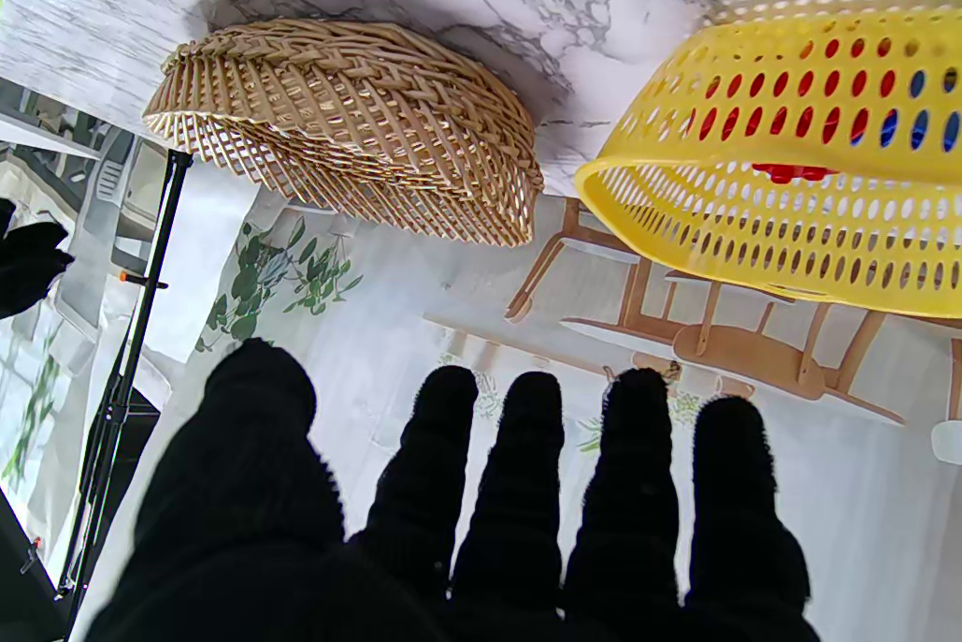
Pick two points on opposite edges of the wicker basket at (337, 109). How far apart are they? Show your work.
Real size ≈ 24.0 cm
Opposite edges: (170, 58), (540, 171)
Apparent size = √((540 - 170)² + (171 - 58)²) = 387 px
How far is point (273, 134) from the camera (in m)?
0.456
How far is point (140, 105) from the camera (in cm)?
62.2
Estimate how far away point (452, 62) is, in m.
0.267
